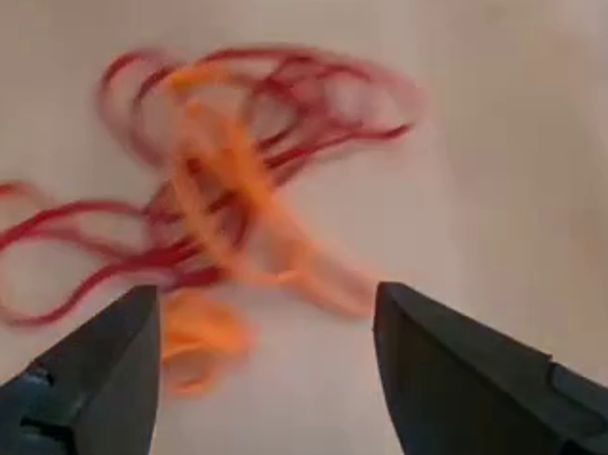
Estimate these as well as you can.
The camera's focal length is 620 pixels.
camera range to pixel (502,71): 24.3 centimetres
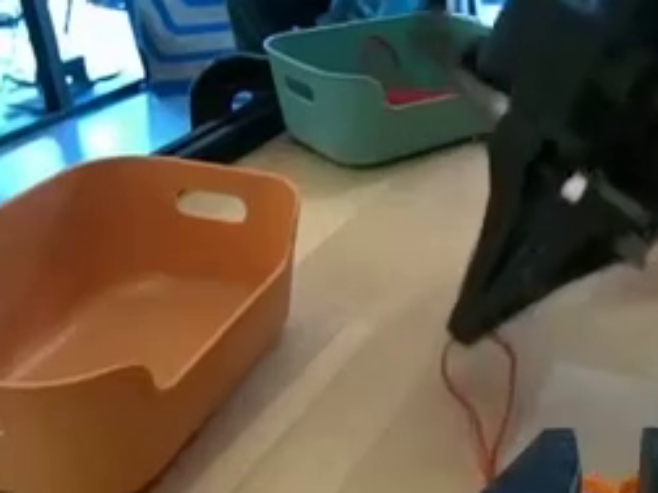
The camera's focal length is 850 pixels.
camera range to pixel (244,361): 33.2 centimetres
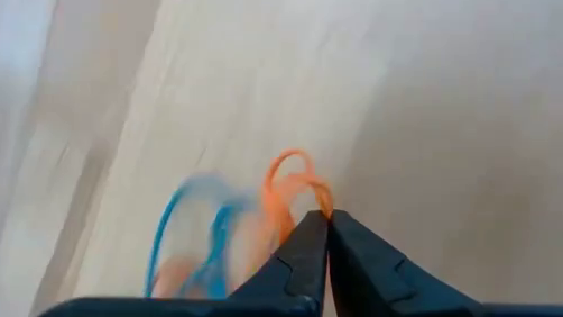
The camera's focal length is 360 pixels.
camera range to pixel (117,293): 16.6 centimetres
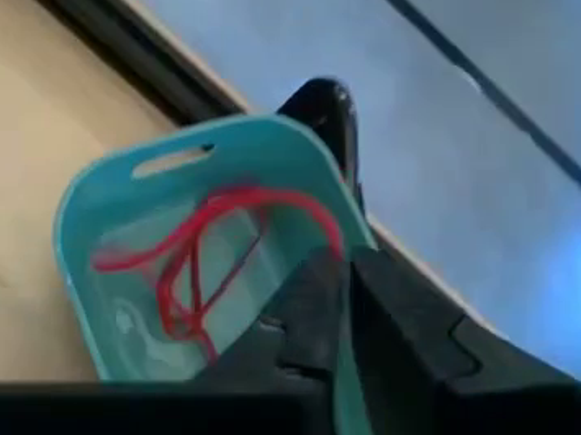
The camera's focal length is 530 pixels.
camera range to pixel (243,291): 23.9 centimetres
